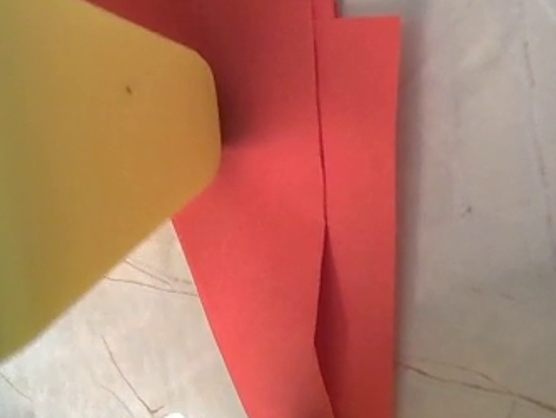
Input: I'd like the distance from the camera to pixel <339, 25>. Measure in mm. Reply in plain English.
Output: Measured from the camera, pixel <339, 25> is 75 millimetres away.
Input: Please estimate how far the paper @ <237, 39> lies from pixel <555, 117>. Measure in mm. Reply in plain English.
Output: Straight-line distance, the paper @ <237, 39> to pixel <555, 117>: 39 millimetres.
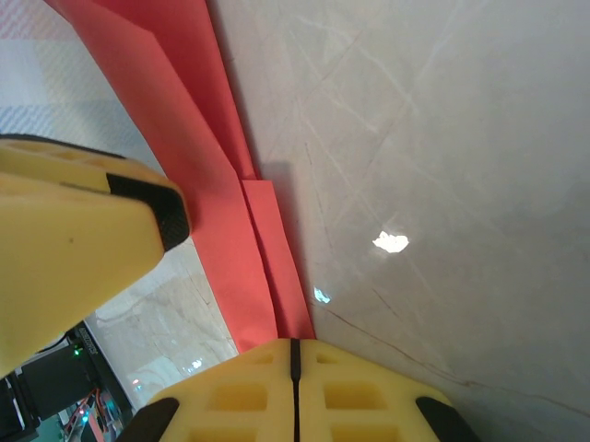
Input: I'd like the distance from the camera to the red paper @ <217, 198>. Measure in mm. Reply in plain English.
Output: Measured from the camera, the red paper @ <217, 198> is 94 millimetres away.
Input: Please estimate how far pixel <157, 16> lies from the red paper @ <217, 198>. Measure in mm. Reply in plain English.
Output: Straight-line distance, pixel <157, 16> to the red paper @ <217, 198>: 45 millimetres.
